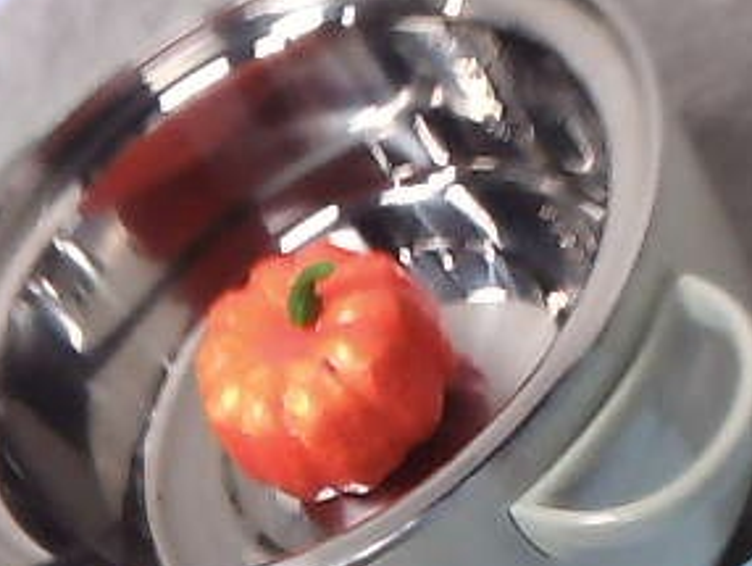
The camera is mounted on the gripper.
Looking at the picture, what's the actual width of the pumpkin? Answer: 2.9 inches
